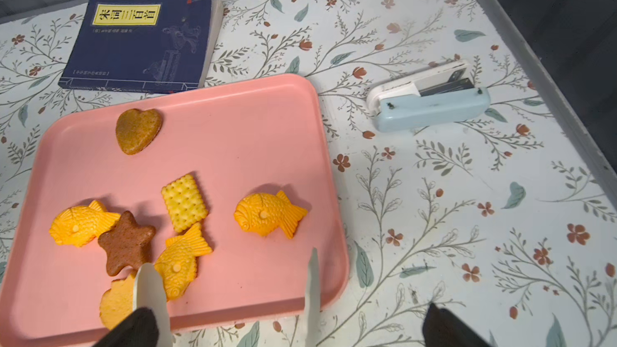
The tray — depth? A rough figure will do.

about 293 millimeters

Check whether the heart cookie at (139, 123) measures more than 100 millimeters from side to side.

no

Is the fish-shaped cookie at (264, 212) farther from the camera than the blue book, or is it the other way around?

the blue book

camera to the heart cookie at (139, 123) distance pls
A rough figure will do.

about 299 millimeters

